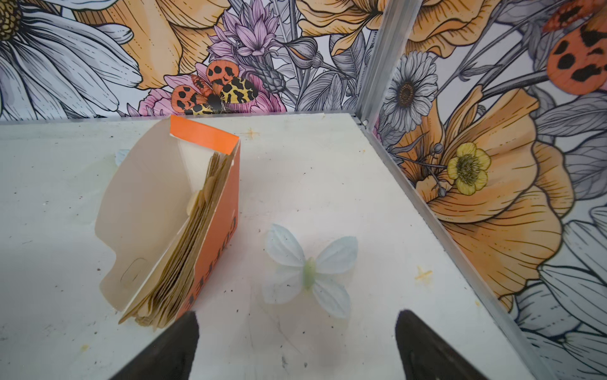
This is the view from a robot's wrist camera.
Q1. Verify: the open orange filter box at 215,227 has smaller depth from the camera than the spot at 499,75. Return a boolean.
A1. true

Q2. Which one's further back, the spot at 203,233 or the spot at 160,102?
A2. The farther one is the spot at 160,102.

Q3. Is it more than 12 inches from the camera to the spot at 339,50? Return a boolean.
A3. true

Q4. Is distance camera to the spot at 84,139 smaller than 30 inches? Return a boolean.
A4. true

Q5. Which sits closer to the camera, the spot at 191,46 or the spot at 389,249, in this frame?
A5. The spot at 389,249 is the nearer one.

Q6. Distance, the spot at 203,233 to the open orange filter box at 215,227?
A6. 0.4 inches or so.

